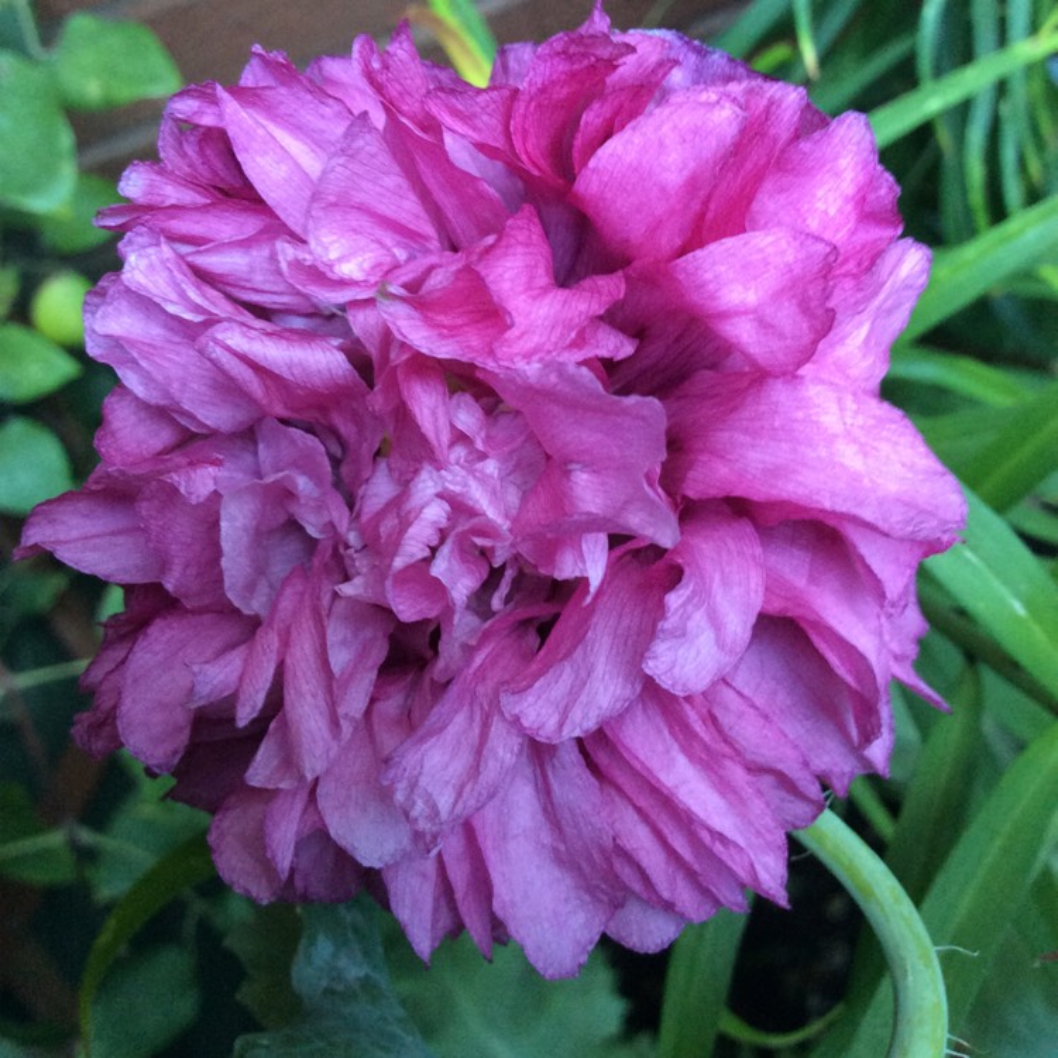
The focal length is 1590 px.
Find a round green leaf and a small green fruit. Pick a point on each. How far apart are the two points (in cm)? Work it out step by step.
Round green leaf: at (110, 64), depth ≈ 23.7 cm
Small green fruit: at (61, 308), depth ≈ 26.0 cm
Gap in the image plane ≈ 3.6 cm
Depth gap = 26.0 - 23.7 = 2.3 cm
Distance = sqrt(gap in the image plane^2 + depth gap^2) = sqrt(3.6^2 + 2.3^2) = 4.3 cm
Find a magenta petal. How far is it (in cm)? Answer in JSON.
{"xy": [811, 453], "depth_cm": 15.2}
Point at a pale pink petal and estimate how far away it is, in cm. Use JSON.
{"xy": [708, 601], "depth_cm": 15.3}
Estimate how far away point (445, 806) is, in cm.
15.8
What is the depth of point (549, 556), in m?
0.158
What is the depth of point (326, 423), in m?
0.167
